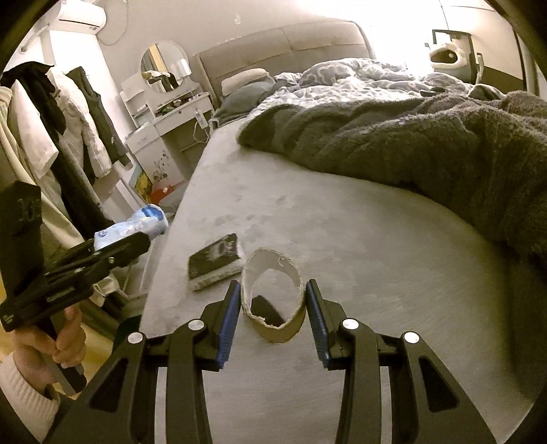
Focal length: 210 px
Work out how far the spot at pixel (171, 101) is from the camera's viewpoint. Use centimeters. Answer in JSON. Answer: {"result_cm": 138.1}
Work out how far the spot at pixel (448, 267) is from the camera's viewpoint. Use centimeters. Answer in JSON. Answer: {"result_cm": 14.3}
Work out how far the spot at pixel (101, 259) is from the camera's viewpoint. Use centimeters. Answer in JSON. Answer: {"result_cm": 11.8}
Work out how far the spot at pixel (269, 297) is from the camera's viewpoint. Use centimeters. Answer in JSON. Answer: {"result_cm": 20.1}
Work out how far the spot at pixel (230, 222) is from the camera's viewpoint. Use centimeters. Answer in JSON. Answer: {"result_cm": 32.0}
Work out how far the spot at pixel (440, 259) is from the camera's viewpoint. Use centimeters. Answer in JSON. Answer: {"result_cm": 15.3}
